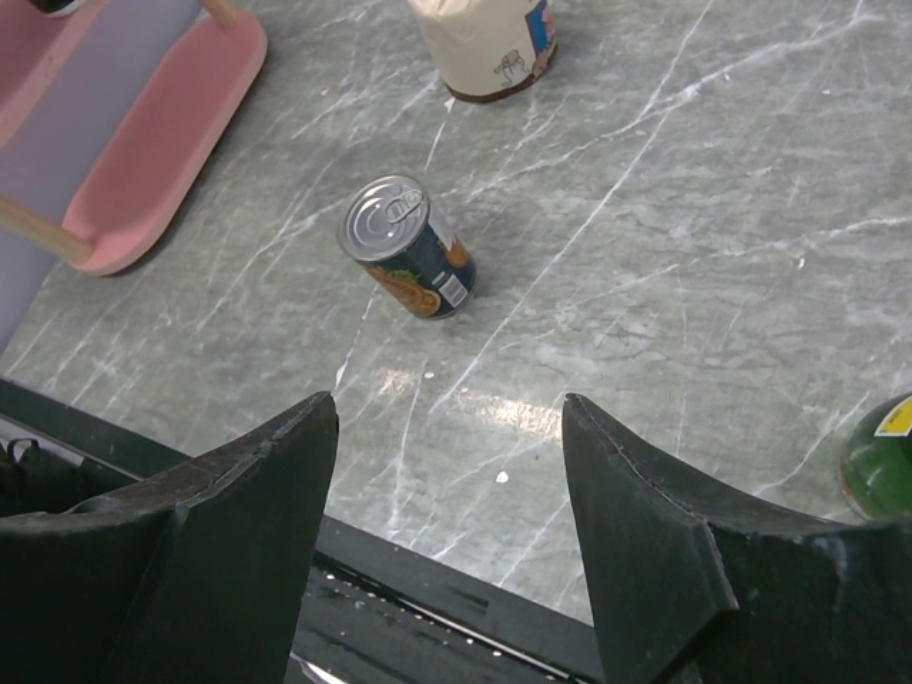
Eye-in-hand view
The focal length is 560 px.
Drawing a vertical line through the green bottle at column 875, row 470, how many of the cream-wrapped roll and the green bottle at column 875, row 470 lie strictly to its right in the picture: one or none?

None.

If the cream-wrapped roll were pushed toward the left edge of the photo, would it get horizontally farther from the green bottle at column 875, row 470?

Yes.

If depth keying removed only the more distant of the green bottle at column 875, row 470 and the cream-wrapped roll, would the cream-wrapped roll stay in the picture?

No.

To crop the green bottle at column 875, row 470 out of the photo while keeping the cream-wrapped roll, which edge should you trim from: top or bottom?

Bottom.

